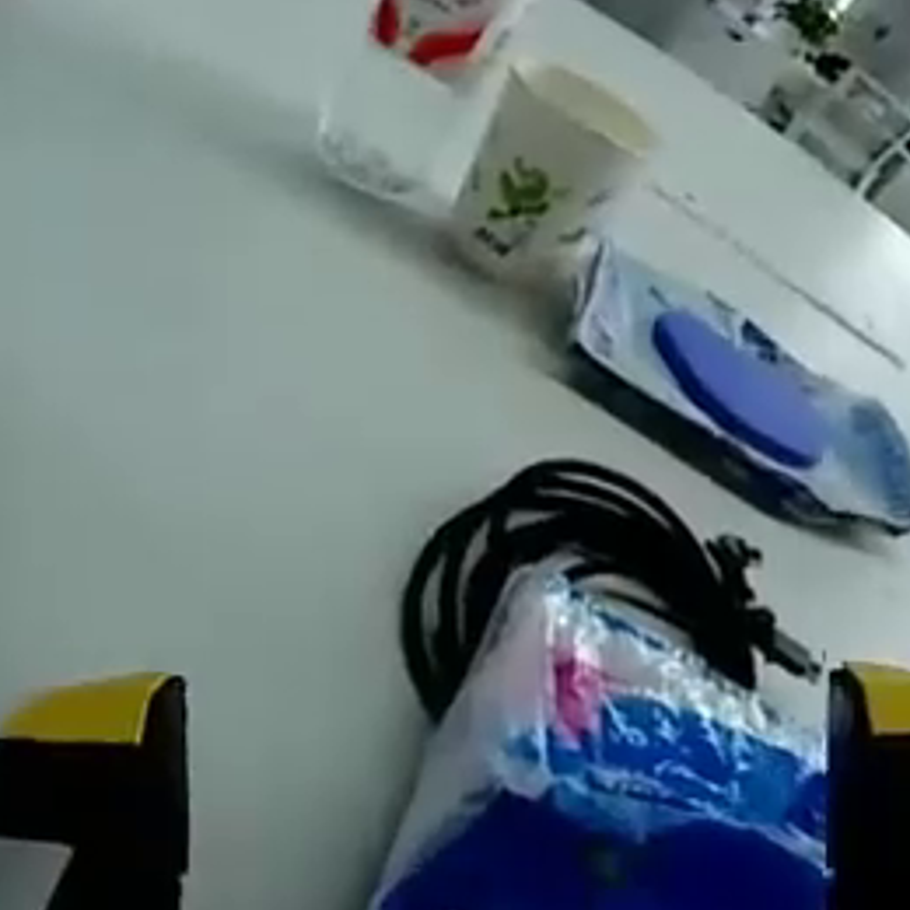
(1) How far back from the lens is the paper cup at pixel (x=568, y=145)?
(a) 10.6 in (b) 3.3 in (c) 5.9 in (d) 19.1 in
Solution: a
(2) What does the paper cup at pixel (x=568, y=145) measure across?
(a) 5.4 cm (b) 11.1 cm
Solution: a
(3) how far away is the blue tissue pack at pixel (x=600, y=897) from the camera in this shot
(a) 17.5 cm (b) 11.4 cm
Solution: b
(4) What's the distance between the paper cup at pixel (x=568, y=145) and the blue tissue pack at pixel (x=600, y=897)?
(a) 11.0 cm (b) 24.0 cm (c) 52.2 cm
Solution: b
